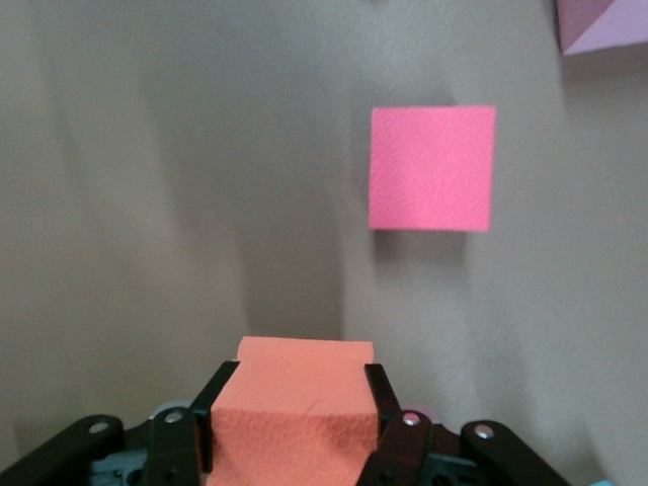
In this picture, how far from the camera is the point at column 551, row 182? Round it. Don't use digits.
Twenty-four centimetres.
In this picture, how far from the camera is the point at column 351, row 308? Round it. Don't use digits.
Twenty-six centimetres.
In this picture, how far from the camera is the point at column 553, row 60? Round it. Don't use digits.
Twenty-three centimetres.
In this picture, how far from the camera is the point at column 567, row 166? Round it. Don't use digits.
Twenty-four centimetres.
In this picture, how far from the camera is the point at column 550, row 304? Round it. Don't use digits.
Twenty-four centimetres.
